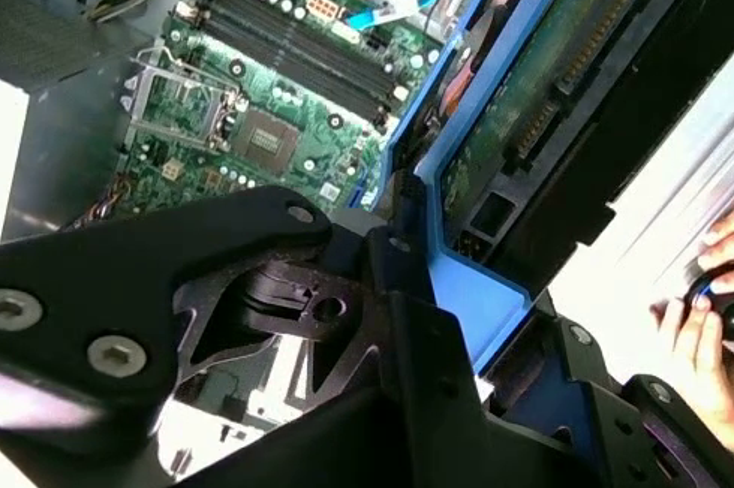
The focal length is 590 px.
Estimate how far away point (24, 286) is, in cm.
6.9
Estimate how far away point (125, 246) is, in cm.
8.2
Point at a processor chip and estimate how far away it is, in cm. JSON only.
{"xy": [264, 141], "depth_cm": 42.8}
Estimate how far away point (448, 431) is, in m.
0.08
